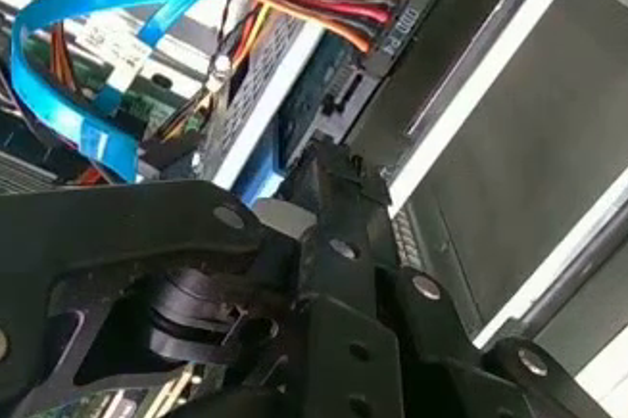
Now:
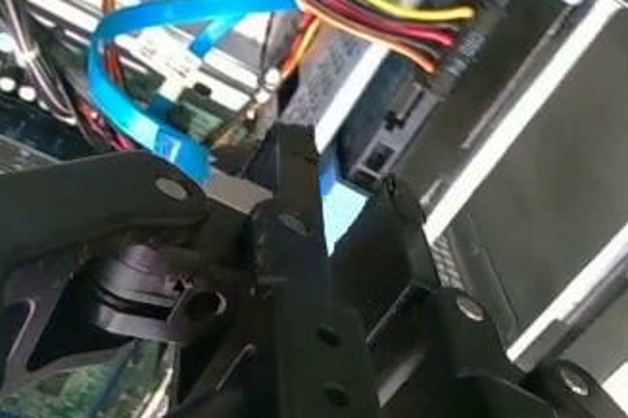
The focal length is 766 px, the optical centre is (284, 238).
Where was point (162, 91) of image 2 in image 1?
[111, 81]
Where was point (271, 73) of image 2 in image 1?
[221, 60]
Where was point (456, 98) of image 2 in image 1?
[396, 81]
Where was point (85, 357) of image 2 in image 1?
on the gripper
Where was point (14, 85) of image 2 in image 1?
out of view
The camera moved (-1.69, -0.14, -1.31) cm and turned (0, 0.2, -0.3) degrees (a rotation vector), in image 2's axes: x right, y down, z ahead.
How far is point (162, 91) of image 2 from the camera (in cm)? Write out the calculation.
Match in image 1: (111, 81)
Lens distortion: small
Without the rotation = (111, 81) rotated by (0, -0.2, 0.3) degrees = (109, 80)
Parallax in x = 109 - 162 = -53 px
Pixels from centre = 109 - 284 = -175 px
Depth = (focal length * move right - pixels from centre * move ahead) / parallax = (766 * (-1.69) - (-175) * (-1.31)) / (-53) = (-1294.54 - 229.25) / (-53) = -1523.79 / (-53) = 28.8 cm
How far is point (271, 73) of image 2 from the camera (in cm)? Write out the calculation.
Match in image 1: (221, 60)
Lens distortion: small
Without the rotation = (221, 60) rotated by (0, -0.2, 0.3) degrees = (219, 60)
Parallax in x = 219 - 271 = -52 px
Pixels from centre = 219 - 284 = -65 px
Depth = (focal length * move right - pixels from centre * move ahead) / parallax = (766 * (-1.69) - (-65) * (-1.31)) / (-52) = (-1294.54 - 85.15) / (-52) = -1379.69 / (-52) = 26.5 cm
